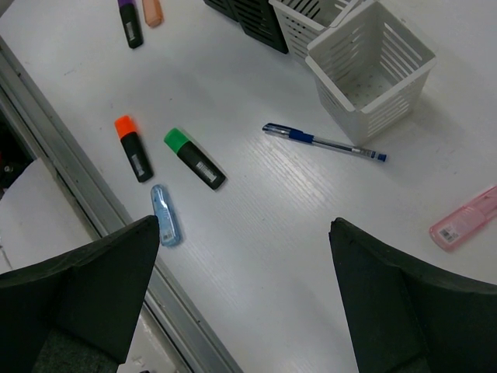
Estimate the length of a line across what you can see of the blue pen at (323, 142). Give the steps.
Actual span ≈ 15.0 cm
Edge pixels: (263, 126), (386, 159)
Span in pixels = sqrt((386 - 263)^2 + (159 - 126)^2) = 127 px
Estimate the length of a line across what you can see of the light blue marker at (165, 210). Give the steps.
Actual span ≈ 8.6 cm
Edge pixels: (159, 184), (173, 246)
Span in pixels = sqrt((173 - 159)^2 + (246 - 184)^2) = 64 px
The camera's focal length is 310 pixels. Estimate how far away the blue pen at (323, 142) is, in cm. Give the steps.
Depth = focal length * actual span / span in pixels = 310 * 15.0 / 127 = 36.6 cm
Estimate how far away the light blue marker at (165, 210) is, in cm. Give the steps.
Depth = focal length * actual span / span in pixels = 310 * 8.6 / 64 = 41.7 cm
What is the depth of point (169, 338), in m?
0.381
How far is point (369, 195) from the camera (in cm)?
33.5
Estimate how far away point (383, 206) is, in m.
0.329
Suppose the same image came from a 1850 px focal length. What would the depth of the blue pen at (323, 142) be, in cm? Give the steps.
Depth = focal length * actual span / span in pixels = 1850 * 15.0 / 127 = 218.5 cm
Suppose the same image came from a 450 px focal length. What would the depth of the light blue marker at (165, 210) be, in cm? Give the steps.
Depth = focal length * actual span / span in pixels = 450 * 8.6 / 64 = 60.5 cm
